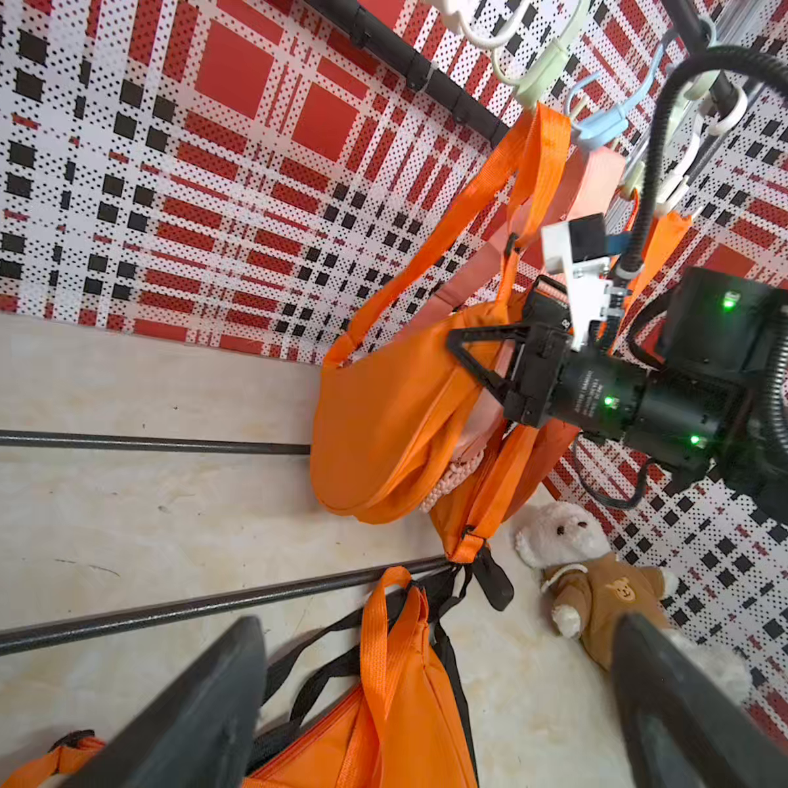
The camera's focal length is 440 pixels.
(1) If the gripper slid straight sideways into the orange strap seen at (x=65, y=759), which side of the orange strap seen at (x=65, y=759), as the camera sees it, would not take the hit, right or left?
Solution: Left.
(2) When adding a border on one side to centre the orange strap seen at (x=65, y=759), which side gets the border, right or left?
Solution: Left.
